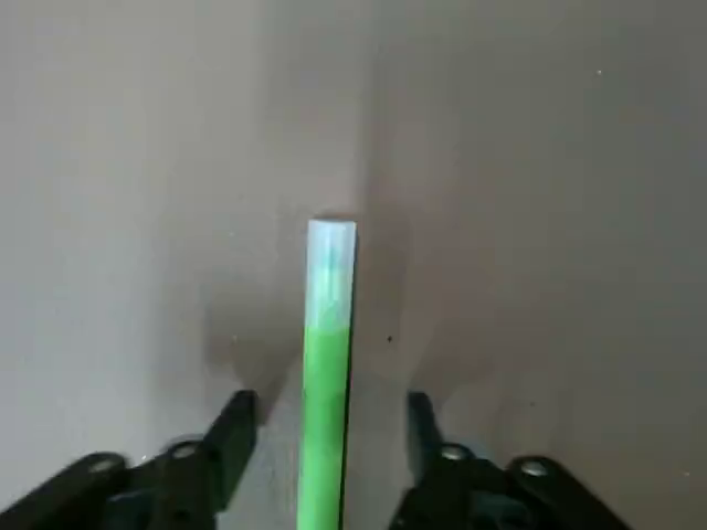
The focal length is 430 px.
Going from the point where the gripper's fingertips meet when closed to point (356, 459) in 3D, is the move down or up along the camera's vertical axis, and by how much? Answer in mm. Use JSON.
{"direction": "down", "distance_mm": 18}

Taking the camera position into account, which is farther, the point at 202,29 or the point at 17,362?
the point at 17,362

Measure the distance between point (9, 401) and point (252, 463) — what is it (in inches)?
3.65

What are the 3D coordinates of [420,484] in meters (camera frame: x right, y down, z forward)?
(0.013, 0.044, 0.087)

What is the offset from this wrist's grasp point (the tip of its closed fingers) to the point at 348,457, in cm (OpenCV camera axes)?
(0.6, 1.8, 0.0)

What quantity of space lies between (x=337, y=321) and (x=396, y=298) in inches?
0.84

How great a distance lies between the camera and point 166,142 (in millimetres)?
139

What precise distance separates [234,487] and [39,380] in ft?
0.298

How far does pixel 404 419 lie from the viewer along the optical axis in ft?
0.501

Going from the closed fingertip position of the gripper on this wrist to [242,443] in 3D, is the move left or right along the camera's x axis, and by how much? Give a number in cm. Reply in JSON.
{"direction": "left", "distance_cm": 2.6}

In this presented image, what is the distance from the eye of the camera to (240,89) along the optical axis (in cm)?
13.6

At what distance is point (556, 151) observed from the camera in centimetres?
13.5

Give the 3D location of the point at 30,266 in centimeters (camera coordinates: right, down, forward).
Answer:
(-11.3, -0.2, 14.8)

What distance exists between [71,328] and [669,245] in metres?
0.206

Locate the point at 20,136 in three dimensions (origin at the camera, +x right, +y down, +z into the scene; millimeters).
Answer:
(-111, -45, 141)

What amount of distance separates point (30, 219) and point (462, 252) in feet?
0.482

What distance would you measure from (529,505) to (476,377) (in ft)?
0.195

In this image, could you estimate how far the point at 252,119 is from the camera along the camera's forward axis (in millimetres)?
137

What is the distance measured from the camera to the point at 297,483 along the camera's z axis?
0.522ft

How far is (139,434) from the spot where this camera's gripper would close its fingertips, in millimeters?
72

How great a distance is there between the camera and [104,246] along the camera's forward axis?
0.479ft

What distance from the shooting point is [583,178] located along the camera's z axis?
0.136 metres

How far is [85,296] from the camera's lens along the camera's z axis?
0.149m
